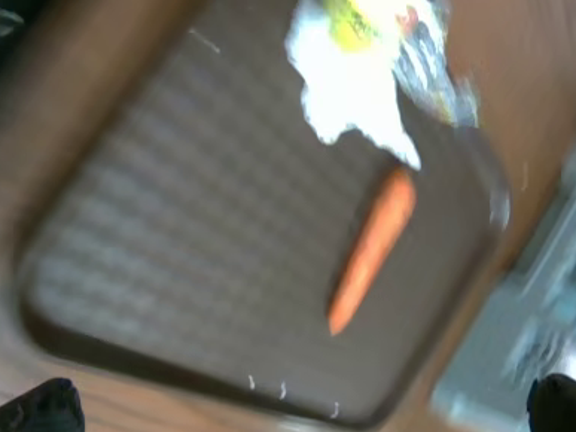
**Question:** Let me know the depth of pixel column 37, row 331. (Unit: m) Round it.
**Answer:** Pixel column 37, row 331 sits about 0.26 meters away.

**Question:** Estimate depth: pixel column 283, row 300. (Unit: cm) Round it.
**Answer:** Estimated at 36 centimeters.

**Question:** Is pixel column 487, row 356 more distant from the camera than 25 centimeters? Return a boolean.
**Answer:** True

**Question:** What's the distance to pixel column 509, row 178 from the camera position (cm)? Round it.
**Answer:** About 53 centimeters from the camera.

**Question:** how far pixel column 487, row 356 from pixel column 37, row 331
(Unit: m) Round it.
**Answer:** 0.48 meters or so.

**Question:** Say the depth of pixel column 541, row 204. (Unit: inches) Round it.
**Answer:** 23 inches, roughly.

